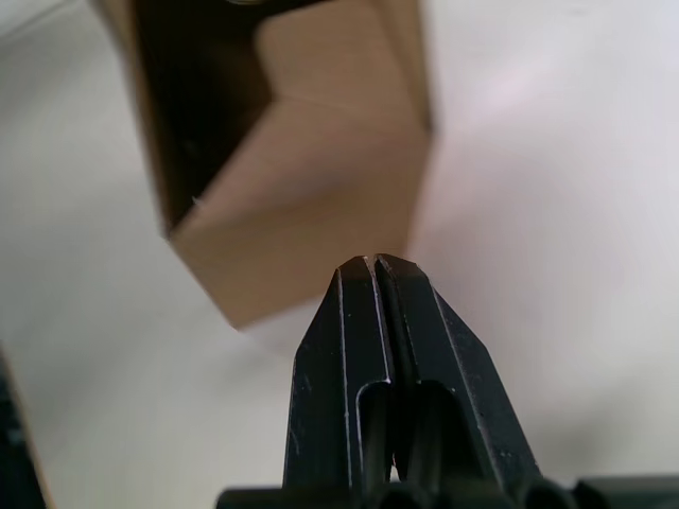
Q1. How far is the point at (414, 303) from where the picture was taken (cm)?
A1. 7.2 centimeters from the camera.

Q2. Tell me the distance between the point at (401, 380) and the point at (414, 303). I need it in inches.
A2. About 0.6 inches.

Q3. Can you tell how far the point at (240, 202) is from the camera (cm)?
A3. About 9.4 centimeters.

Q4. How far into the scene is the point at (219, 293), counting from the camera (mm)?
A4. It's about 118 millimeters away.

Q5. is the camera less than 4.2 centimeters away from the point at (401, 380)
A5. No

